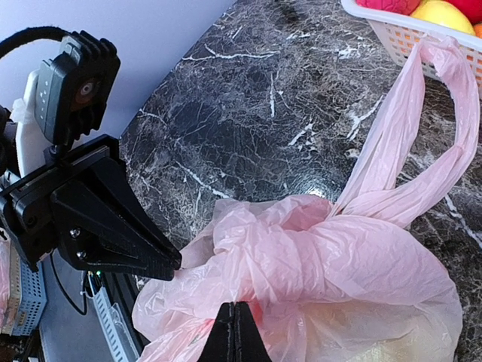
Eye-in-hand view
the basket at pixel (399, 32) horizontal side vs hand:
Right.
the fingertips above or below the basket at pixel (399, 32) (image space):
Below.
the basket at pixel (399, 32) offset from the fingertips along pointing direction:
156 millimetres.
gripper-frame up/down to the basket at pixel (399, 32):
135 millimetres up.
